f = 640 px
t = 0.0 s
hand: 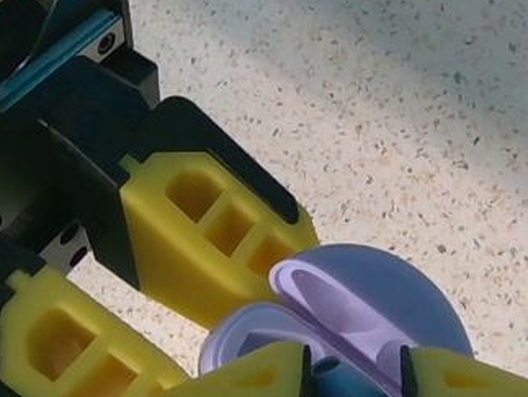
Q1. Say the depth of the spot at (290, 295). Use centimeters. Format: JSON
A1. {"estimate_cm": 12.9}

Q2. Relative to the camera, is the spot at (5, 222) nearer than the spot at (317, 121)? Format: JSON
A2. {"estimate": true}

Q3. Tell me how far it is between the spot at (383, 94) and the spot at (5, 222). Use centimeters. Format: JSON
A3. {"estimate_cm": 19.0}

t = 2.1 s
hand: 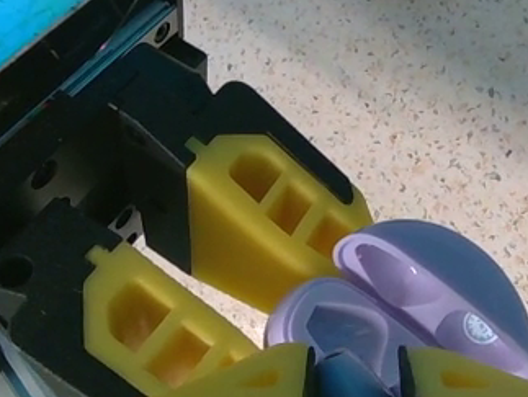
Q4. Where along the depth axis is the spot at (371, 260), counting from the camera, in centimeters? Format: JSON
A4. {"estimate_cm": 12.7}

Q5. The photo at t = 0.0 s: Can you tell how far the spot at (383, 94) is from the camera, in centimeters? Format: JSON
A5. {"estimate_cm": 29.0}

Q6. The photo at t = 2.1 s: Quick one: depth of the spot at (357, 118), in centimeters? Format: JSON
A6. {"estimate_cm": 31.8}

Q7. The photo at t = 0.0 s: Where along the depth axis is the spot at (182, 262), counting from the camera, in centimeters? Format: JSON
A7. {"estimate_cm": 13.9}

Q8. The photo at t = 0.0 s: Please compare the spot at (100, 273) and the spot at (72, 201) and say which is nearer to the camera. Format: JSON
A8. {"estimate": "spot at (72, 201)"}

